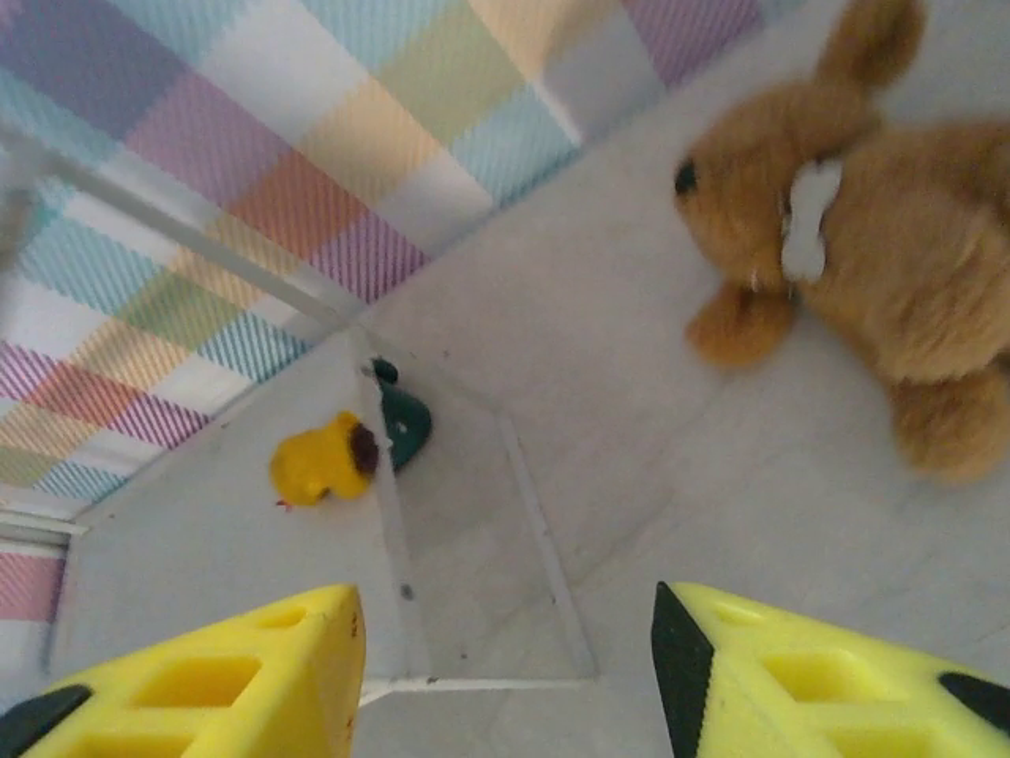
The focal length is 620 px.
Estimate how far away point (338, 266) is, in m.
0.605
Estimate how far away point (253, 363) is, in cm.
69.3
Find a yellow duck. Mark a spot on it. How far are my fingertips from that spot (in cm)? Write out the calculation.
Where the fingertips would meet: pixel (507, 615), depth ≈ 9.3 cm
Yellow duck: pixel (332, 458), depth ≈ 29.0 cm
Ahead = object depth − fingertip depth = 29.0 − 9.3 = 19.7 cm
Right of the fingertips ≈ -7.9 cm
Down from the fingertips ≈ 0.1 cm
Straight-line distance = √(ahead² + right² + down²) = √(19.7² + (-7.9)² + 0.1²) = 21.2 cm
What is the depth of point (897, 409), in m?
0.293
